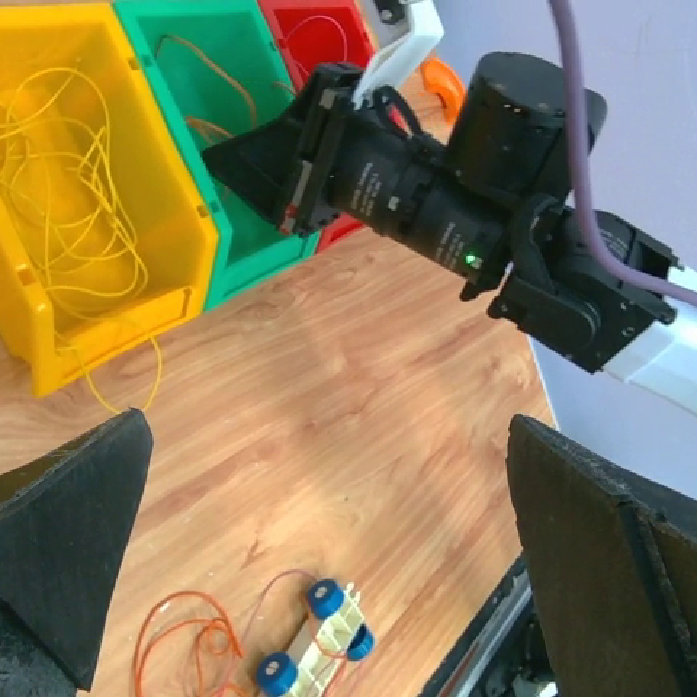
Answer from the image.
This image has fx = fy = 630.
Given that the yellow bin at (0, 129) won't move, must the red plastic bin at (317, 28) go left or right to reach it? left
Will the fingertips stop short of the red plastic bin at (317, 28) if the gripper is pushed forward 1.1 metres? (Y/N) N
